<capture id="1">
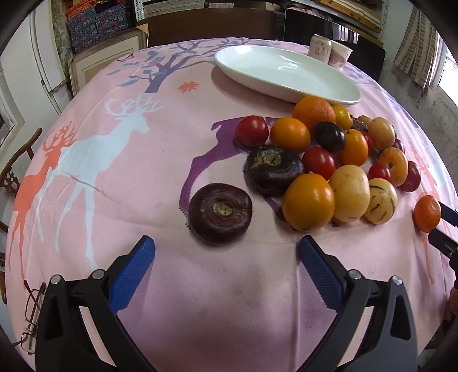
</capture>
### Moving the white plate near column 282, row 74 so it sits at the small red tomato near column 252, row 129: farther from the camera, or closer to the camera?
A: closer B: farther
A

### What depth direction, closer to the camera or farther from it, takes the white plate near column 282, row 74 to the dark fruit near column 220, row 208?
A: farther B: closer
B

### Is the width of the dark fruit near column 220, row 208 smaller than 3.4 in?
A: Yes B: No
A

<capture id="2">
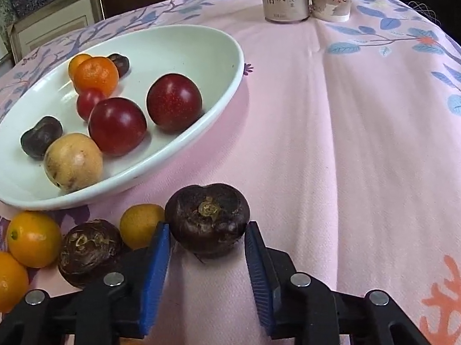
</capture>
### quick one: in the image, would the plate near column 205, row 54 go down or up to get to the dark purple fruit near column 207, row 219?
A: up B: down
B

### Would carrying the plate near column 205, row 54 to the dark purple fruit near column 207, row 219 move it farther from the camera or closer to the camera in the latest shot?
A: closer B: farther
A

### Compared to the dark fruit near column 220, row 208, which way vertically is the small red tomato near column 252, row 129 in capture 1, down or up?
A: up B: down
A

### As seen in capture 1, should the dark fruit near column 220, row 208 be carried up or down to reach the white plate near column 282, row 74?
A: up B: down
A

